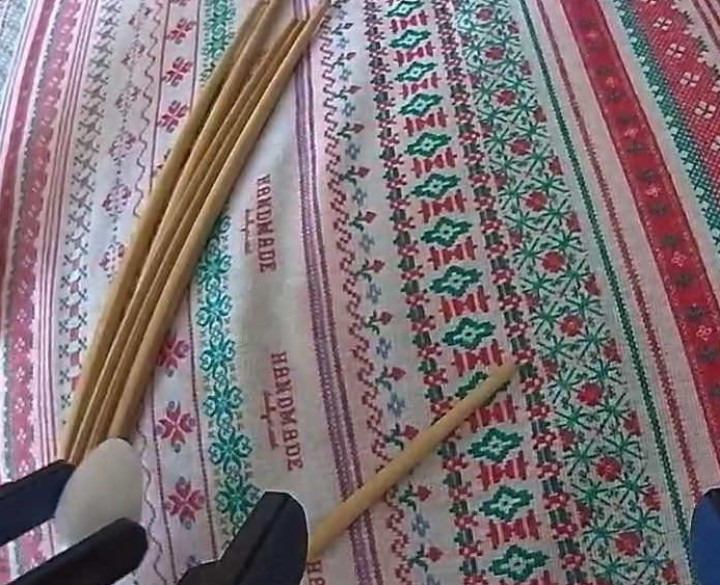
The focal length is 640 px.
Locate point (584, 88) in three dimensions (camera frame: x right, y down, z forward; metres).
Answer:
(0.074, -0.071, 0.203)

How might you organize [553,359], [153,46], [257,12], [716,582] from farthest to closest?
[153,46] → [257,12] → [553,359] → [716,582]

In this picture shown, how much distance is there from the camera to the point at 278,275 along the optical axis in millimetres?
227

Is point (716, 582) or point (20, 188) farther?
point (20, 188)

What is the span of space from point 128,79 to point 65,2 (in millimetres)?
129

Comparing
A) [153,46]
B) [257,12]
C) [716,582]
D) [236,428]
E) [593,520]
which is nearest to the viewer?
[716,582]

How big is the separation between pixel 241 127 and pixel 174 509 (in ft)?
0.488

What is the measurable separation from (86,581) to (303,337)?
0.106m

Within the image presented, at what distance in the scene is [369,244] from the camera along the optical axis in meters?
0.216

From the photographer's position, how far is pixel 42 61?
0.349 meters

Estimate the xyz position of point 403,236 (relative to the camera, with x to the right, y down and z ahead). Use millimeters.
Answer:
(14, -19, 212)

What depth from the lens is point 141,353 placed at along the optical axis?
0.235 m

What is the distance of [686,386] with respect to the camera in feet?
0.520

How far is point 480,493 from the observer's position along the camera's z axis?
174mm

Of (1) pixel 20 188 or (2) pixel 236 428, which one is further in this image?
(1) pixel 20 188

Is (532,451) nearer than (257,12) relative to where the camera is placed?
Yes

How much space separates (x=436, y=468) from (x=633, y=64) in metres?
0.150

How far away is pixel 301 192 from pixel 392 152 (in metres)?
0.037

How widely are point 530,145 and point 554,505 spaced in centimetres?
11.6

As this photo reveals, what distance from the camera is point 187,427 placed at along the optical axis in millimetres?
224

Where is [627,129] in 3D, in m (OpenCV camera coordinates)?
(0.085, -0.055, 0.191)

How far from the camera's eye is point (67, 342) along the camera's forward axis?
26.4 cm

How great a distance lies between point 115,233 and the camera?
0.887 feet
